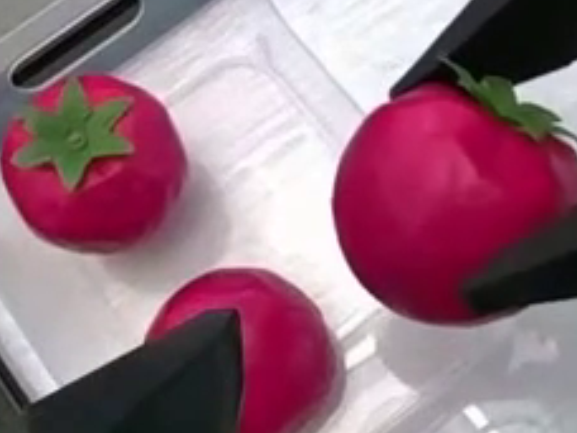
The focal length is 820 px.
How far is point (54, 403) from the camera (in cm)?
7.6
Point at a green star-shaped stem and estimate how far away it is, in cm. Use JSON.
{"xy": [72, 132], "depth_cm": 29.4}
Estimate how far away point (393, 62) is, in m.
0.37
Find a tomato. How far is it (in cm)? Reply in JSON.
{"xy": [461, 178], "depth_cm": 19.3}
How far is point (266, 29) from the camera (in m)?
0.38
